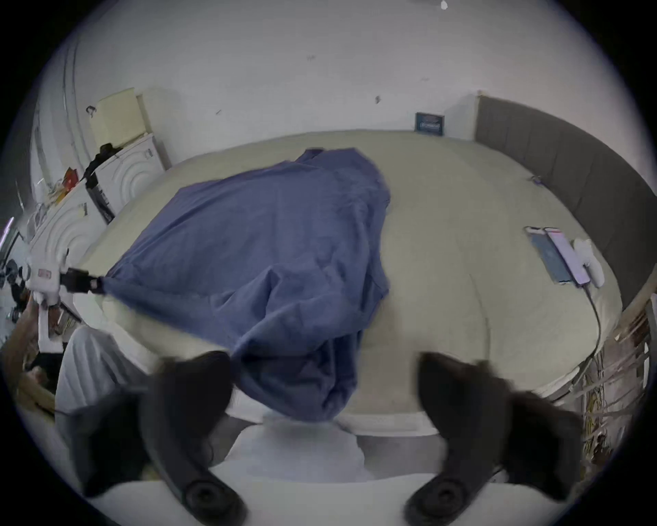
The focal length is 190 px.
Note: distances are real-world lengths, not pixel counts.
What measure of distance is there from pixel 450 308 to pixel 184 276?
38.1 cm

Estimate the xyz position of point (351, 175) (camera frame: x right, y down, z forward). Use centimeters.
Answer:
(4.9, -18.6, 38.4)

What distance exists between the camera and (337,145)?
0.541 m

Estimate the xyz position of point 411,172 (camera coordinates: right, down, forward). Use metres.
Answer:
(0.184, -0.202, 0.375)

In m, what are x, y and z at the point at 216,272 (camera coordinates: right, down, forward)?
(-0.167, 0.013, 0.258)

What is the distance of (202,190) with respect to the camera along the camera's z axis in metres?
0.472

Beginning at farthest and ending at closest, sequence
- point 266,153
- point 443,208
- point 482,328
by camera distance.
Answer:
point 266,153 → point 443,208 → point 482,328

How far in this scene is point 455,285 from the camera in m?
0.207

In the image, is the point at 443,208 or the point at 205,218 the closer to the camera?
the point at 443,208

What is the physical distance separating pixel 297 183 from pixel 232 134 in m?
1.067

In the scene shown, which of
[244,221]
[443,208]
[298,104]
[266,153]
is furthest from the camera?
[298,104]

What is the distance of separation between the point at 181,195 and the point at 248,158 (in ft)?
0.882

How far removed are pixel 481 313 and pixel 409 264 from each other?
11.3cm

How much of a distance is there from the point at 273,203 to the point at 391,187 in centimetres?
22.9

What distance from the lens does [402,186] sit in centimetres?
34.1

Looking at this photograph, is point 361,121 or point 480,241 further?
point 361,121

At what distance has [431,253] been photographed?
238 millimetres

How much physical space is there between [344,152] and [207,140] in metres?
1.193

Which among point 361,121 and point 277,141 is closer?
point 277,141

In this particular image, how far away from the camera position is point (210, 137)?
0.997m

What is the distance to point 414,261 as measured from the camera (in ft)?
0.776

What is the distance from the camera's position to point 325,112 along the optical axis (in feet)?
2.880

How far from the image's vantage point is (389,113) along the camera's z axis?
83.5cm
